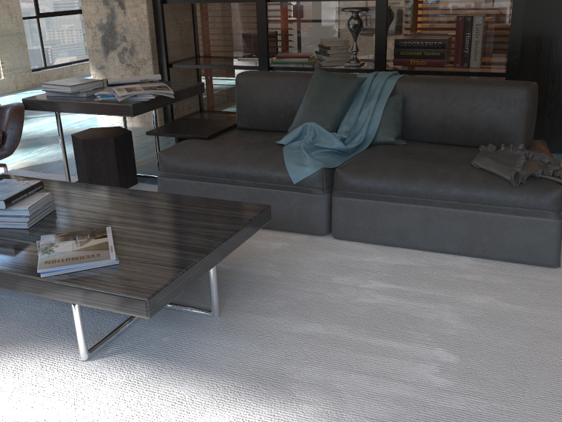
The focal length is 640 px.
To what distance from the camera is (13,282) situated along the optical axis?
2155 mm

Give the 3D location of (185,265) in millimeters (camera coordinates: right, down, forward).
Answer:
(-319, 182, 2158)

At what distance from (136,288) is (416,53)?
11.7 feet

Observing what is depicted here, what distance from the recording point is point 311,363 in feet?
7.02

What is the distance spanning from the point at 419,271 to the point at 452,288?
19 centimetres

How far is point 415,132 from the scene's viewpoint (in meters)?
3.39

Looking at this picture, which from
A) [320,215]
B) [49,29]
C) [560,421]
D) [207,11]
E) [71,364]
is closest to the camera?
[560,421]

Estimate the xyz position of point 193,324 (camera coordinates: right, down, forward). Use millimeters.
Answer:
(-325, 421, 2390)

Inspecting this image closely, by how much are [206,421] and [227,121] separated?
239cm

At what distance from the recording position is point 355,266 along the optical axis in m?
2.84

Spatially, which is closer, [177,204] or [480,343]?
[480,343]

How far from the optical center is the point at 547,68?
4.32 m

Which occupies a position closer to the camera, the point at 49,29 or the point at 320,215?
the point at 320,215

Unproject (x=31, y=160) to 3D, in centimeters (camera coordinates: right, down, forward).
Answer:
(-184, -37, 476)

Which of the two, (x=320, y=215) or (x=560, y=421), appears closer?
(x=560, y=421)

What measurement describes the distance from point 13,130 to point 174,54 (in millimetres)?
2261

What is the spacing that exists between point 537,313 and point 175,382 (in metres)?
1.36

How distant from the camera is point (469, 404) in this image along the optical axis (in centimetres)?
191

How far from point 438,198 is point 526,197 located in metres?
0.37

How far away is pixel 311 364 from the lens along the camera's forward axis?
2132 millimetres

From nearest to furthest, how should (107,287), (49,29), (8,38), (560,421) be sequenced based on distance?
(560,421) → (107,287) → (8,38) → (49,29)

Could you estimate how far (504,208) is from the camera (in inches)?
109

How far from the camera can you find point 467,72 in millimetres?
4587
